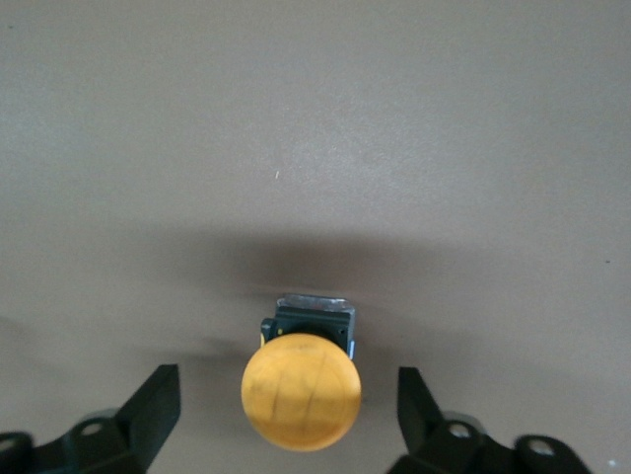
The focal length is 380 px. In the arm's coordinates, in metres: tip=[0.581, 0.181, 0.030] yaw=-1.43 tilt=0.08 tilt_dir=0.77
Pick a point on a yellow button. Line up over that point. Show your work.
Yellow button: pixel (301, 390)
Going straight down, the gripper lands at: (292, 377)
Offset right in the image ≈ 0.007 m
Offset up in the image ≈ 0.013 m (measured parallel to the ground, though from here the point appears below the landing spot)
Image right, in the arm's axes = (cos(yaw), sin(yaw)) = (cos(-1.43), sin(-1.43)) = (0.140, -0.990)
Image up, in the arm's axes = (-sin(yaw), cos(yaw)) = (0.990, 0.140)
Move = offset right · image right + offset up · image up = 0.007 · (0.140, -0.990) + 0.013 · (0.990, 0.140) = (0.014, -0.005) m
Target = tip + move = (0.581, 0.181) + (0.014, -0.005) = (0.595, 0.176) m
Distance to move = √(0.014² + (-0.005)²) = 0.015 m
Lined up before the move (within 0.02 m)? 0.015 < 0.02, so yes
